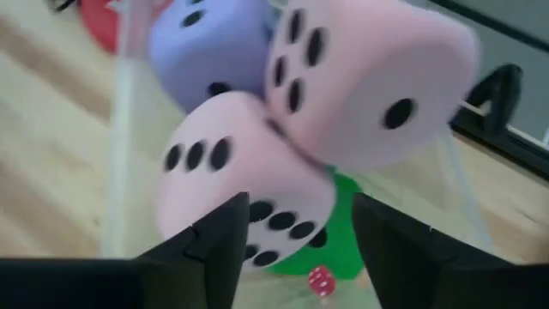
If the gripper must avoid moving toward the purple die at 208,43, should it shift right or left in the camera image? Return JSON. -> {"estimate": "right"}
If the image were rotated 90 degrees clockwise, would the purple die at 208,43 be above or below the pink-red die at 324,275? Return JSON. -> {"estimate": "above"}
